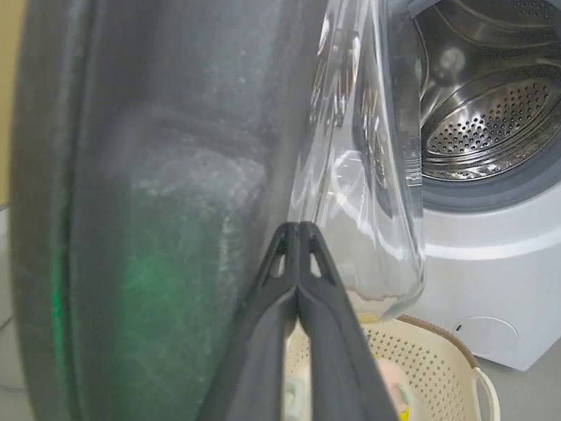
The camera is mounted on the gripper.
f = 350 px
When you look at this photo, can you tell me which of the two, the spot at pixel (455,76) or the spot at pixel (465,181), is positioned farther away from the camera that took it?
spot at pixel (455,76)
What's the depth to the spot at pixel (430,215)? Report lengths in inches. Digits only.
21.8
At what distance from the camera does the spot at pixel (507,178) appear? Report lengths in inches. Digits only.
20.1
